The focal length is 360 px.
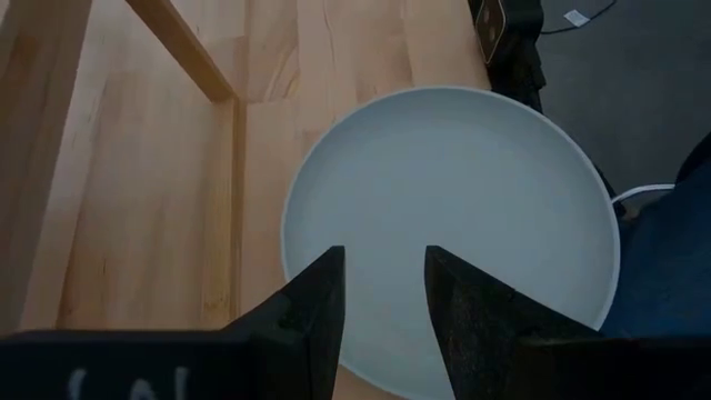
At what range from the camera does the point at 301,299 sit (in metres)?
0.071

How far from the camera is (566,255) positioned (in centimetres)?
21.7

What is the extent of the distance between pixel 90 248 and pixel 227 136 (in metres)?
0.134

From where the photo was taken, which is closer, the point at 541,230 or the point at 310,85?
the point at 541,230

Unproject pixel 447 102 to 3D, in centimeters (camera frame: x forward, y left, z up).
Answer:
(25.6, -6.3, 7.2)

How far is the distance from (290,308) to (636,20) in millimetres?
1738

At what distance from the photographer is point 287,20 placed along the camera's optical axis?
334mm

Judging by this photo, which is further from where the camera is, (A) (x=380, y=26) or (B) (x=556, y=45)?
(B) (x=556, y=45)

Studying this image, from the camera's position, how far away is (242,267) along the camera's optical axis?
25.3 centimetres

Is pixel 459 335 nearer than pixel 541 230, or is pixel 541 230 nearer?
pixel 459 335

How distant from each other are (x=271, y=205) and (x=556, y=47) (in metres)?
1.404

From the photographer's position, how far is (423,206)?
250 millimetres

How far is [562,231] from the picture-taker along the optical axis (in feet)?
0.728

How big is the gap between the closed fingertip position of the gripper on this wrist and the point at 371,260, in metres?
0.130

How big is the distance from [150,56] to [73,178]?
132mm

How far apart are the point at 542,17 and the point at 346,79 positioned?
0.148 metres

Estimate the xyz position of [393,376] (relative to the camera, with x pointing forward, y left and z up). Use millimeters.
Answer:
(200, -20, -96)

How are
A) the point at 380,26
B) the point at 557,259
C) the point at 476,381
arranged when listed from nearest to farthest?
1. the point at 476,381
2. the point at 557,259
3. the point at 380,26

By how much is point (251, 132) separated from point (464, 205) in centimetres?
17.6

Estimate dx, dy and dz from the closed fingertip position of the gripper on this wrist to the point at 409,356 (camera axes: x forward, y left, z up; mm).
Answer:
(100, -20, -70)

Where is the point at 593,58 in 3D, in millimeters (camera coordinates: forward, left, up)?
(1255, -832, 514)

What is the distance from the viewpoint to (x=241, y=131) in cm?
29.4

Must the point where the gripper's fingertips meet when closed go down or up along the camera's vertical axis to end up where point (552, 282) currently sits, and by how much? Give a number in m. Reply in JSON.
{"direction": "down", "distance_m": 0.028}

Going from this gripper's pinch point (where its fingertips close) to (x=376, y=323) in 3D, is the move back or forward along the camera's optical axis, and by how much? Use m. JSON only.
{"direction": "forward", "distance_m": 0.111}

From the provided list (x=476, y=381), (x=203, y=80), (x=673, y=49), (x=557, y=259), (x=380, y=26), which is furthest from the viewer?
(x=673, y=49)

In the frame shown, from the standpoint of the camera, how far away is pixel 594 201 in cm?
21.4

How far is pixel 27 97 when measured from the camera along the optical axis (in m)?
0.118
